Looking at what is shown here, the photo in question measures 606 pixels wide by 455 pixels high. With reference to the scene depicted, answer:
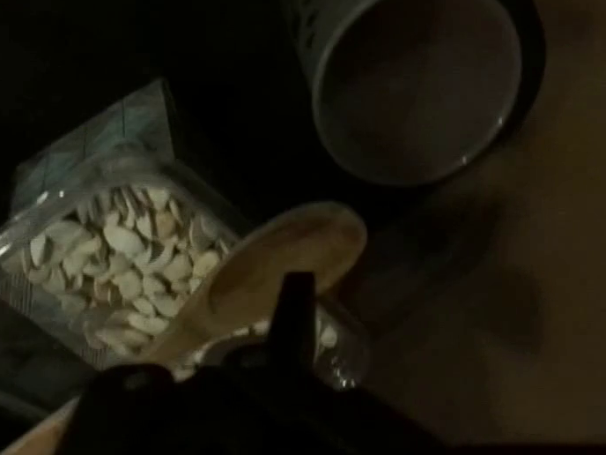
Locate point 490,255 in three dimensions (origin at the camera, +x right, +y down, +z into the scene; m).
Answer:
(0.153, 0.023, 0.515)

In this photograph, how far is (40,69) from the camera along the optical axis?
41.1 centimetres

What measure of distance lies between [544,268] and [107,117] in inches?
12.95

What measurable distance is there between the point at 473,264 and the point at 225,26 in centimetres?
26.5

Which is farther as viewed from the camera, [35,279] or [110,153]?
[35,279]

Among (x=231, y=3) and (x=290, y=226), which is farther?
(x=231, y=3)

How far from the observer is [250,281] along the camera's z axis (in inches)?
11.06

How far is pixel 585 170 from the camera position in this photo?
50.7 centimetres

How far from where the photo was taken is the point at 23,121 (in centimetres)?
42.7

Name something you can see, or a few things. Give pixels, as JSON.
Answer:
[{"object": "clear tub", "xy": [0, 245]}, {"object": "grey cup", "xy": [407, 69]}]

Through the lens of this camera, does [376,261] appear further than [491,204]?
Yes

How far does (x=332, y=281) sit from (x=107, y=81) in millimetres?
224

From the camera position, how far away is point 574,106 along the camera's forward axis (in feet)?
1.80

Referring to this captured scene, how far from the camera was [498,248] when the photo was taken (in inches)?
20.23

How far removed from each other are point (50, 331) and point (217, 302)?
0.12 metres

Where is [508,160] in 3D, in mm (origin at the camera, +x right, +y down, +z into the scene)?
(181, -59, 555)

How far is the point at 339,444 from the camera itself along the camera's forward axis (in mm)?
86

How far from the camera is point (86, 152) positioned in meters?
0.40
